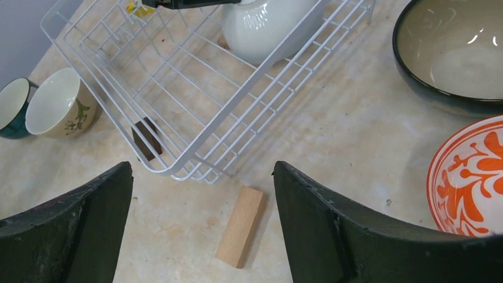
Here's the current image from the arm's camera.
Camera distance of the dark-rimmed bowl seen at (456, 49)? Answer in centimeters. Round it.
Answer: 27 cm
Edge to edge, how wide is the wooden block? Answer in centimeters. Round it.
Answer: 3 cm
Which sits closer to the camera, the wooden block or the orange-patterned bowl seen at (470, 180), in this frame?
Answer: the orange-patterned bowl
